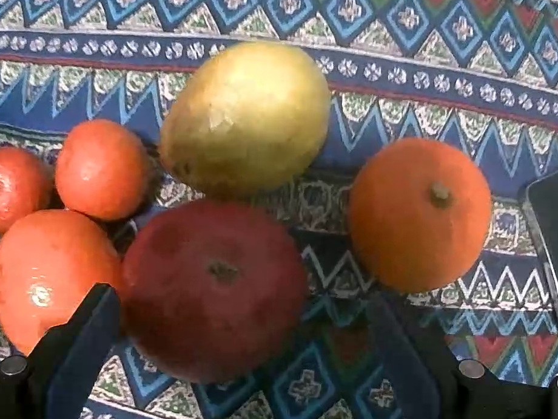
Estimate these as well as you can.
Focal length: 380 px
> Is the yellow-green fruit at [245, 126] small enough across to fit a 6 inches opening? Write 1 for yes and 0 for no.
1
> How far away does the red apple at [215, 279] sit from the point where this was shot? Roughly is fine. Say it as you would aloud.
Four inches
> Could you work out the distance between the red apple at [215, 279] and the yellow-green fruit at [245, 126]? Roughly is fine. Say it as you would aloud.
Two inches
